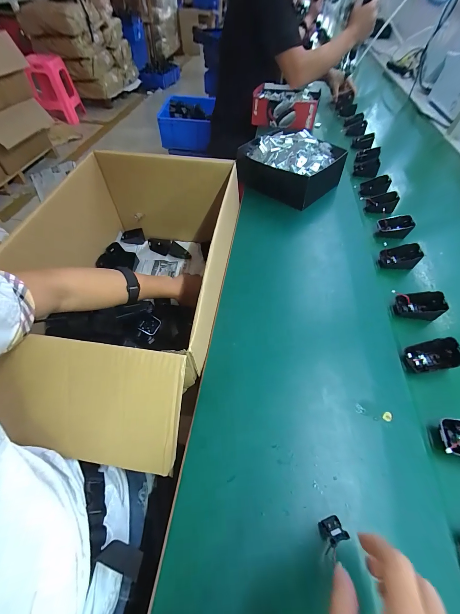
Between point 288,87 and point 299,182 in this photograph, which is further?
point 288,87

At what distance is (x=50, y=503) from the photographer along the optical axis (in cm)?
28.6

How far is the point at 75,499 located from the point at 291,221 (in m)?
0.64

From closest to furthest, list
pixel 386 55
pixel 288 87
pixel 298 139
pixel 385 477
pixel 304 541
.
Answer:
1. pixel 304 541
2. pixel 385 477
3. pixel 298 139
4. pixel 288 87
5. pixel 386 55

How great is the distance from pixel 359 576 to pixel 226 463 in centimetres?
16.5

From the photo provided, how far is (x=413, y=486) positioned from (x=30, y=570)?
421mm

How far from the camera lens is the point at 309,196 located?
611 mm

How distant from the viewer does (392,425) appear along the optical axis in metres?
0.33

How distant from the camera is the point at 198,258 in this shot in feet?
2.55

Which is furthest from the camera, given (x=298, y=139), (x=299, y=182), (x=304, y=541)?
(x=298, y=139)

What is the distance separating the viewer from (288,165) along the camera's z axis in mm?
625

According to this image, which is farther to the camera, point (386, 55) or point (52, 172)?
point (52, 172)

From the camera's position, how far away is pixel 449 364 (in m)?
0.35

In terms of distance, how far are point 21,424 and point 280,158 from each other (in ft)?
2.39

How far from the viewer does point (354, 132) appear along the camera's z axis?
3.055ft

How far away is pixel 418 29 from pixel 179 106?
1.45 metres

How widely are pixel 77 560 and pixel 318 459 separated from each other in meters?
0.30

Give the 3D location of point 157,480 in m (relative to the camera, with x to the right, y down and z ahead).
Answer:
(-0.116, 0.279, 0.396)

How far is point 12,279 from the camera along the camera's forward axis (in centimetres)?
29.8

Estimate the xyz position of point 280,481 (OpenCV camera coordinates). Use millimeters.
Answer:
(61, 208, 294)

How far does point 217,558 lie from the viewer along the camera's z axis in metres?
0.28

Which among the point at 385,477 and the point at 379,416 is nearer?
the point at 385,477

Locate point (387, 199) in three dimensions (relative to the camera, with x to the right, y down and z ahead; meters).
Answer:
(0.398, -0.271, 0.624)
